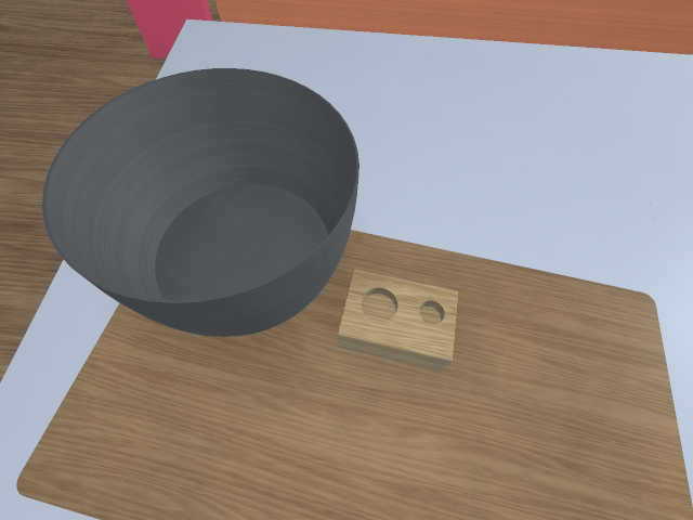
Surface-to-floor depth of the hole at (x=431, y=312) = 1.0 cm
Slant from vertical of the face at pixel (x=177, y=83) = 0°
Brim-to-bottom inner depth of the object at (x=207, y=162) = 9.8 cm
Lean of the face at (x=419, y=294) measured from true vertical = 90°
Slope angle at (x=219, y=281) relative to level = 0°
